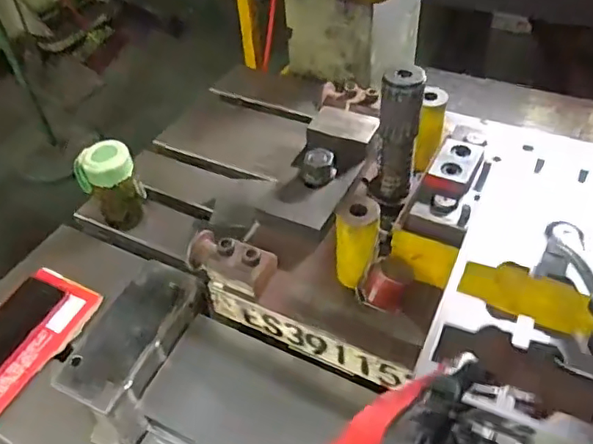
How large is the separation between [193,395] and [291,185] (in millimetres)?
259

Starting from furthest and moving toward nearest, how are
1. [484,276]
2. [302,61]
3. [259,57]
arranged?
[259,57]
[302,61]
[484,276]

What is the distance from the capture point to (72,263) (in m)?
0.870

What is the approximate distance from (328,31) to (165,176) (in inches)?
16.44

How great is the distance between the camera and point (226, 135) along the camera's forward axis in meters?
0.976

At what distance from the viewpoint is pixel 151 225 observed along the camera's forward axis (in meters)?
0.860

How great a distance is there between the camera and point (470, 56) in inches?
94.65

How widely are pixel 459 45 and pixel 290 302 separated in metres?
1.889

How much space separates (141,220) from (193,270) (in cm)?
29.8

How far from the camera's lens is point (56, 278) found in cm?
77.2

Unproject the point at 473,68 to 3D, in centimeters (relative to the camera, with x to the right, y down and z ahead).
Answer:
(76.4, -66.7, 246.4)

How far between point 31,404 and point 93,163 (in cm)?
32.0

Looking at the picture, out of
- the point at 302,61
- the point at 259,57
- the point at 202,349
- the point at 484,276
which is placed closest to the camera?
the point at 484,276

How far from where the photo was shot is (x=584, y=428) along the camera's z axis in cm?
36.3

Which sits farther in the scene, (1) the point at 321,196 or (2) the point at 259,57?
(2) the point at 259,57

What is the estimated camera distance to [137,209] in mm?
845

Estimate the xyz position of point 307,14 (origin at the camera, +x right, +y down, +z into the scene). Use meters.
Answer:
(0.019, -0.376, 1.009)

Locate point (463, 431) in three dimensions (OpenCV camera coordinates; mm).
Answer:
(111, 140, 380)

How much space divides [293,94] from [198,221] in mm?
440

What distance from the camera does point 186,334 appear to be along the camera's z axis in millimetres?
591

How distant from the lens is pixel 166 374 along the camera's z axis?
0.583 m

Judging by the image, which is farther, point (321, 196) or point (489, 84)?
point (489, 84)
